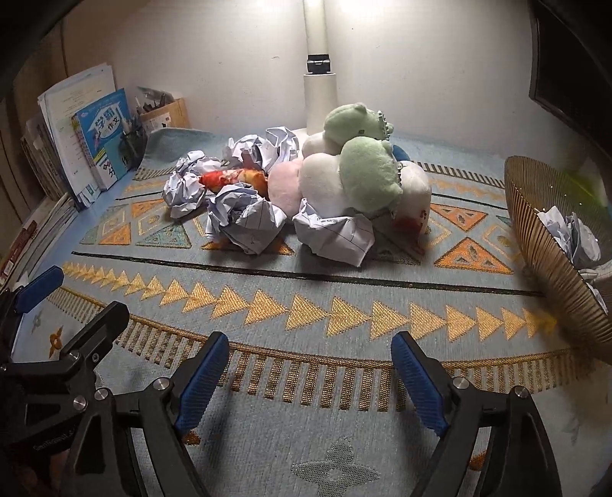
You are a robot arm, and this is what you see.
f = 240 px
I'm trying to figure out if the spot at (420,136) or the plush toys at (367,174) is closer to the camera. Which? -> Going with the plush toys at (367,174).
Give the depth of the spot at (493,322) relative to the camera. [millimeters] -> Somewhere near 129 millimeters.
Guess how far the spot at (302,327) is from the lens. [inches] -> About 5.6 inches from the camera.
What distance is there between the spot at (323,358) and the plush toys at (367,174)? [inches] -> I'd say 4.5 inches.
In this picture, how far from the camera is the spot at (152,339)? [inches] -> It's 5.5 inches away.
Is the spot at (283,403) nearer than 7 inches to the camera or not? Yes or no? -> Yes
